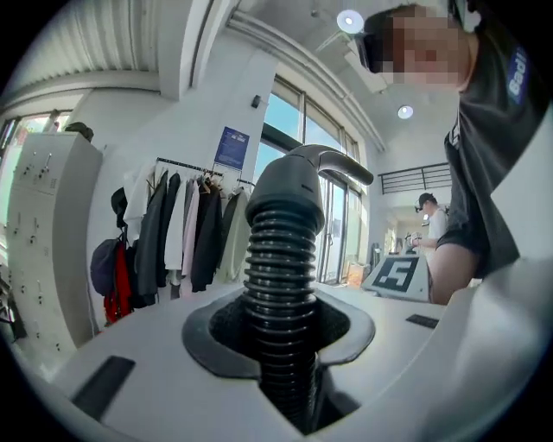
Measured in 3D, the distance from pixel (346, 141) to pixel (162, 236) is 4.84 m.
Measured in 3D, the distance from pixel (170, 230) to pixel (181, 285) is 0.39 m.
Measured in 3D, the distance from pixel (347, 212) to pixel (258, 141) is 2.70 m.
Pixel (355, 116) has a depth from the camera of 2.98 m.
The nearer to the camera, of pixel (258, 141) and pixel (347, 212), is pixel (258, 141).
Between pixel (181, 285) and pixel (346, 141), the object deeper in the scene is pixel (346, 141).
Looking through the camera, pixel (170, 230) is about 0.60 m away.
